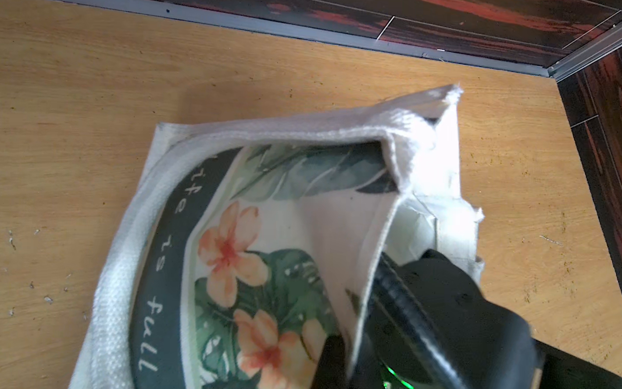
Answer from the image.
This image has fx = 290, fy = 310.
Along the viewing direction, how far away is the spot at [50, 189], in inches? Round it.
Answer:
13 in
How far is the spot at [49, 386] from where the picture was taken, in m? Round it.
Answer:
0.29 m
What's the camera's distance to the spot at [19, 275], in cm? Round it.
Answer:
30 cm
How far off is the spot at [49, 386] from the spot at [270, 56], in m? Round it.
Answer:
0.41 m
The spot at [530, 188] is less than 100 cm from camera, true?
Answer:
yes
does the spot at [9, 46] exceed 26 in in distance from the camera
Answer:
no
